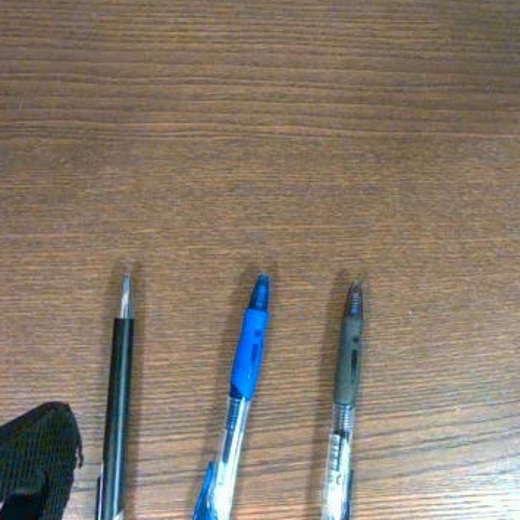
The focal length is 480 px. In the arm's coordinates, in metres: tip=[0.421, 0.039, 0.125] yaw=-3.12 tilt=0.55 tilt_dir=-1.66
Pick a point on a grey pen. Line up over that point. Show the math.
Grey pen: at (345, 373)
Going straight down, the gripper lands at: (288, 351)
Error right in the picture ≈ 0.027 m
Error up in the picture ≈ -0.010 m
Picture right, in the arm's axes = (cos(yaw), sin(yaw)) = (cos(-3.12), sin(-3.12)) = (-1.000, -0.022)
Picture up, in the arm's axes = (-sin(yaw), cos(yaw)) = (0.022, -1.000)
Move = error right × picture right + error up × picture up = 0.027 × (-1.000, -0.022) + (-0.010) × (0.022, -1.000) = (-0.027, 0.009) m
Target = tip + move = (0.421, 0.039) + (-0.027, 0.009) = (0.394, 0.048) m
Distance to move = √((-0.027)² + 0.009²) = 0.028 m
Already lined up (within 0.02 m)? 0.028 ≥ 0.02, so no
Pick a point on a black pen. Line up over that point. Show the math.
Black pen: at (118, 388)
Going straight down, the gripper lands at: (288, 351)
Error right in the picture ≈ -0.077 m
Error up in the picture ≈ -0.016 m
Picture right, in the arm's axes = (cos(yaw), sin(yaw)) = (cos(-3.12), sin(-3.12)) = (-1.000, -0.022)
Picture up, in the arm's axes = (-sin(yaw), cos(yaw)) = (0.022, -1.000)
Move = error right × picture right + error up × picture up = -0.077 × (-1.000, -0.022) + (-0.016) × (0.022, -1.000) = (0.077, 0.018) m
Target = tip + move = (0.421, 0.039) + (0.077, 0.018) = (0.498, 0.057) m
Distance to move = √(0.077² + 0.018²) = 0.079 m
Already lined up (within 0.02 m)? 0.079 ≥ 0.02, so no
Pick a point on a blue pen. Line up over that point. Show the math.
Blue pen: at (247, 381)
Going straight down, the gripper lands at: (288, 351)
Error right in the picture ≈ -0.018 m
Error up in the picture ≈ -0.013 m
Picture right, in the arm's axes = (cos(yaw), sin(yaw)) = (cos(-3.12), sin(-3.12)) = (-1.000, -0.022)
Picture up, in the arm's axes = (-sin(yaw), cos(yaw)) = (0.022, -1.000)
Move = error right × picture right + error up × picture up = -0.018 × (-1.000, -0.022) + (-0.013) × (0.022, -1.000) = (0.018, 0.013) m
Target = tip + move = (0.421, 0.039) + (0.018, 0.013) = (0.439, 0.052) m
Distance to move = √(0.018² + 0.013²) = 0.022 m
Already lined up (within 0.02 m)? 0.022 ≥ 0.02, so no
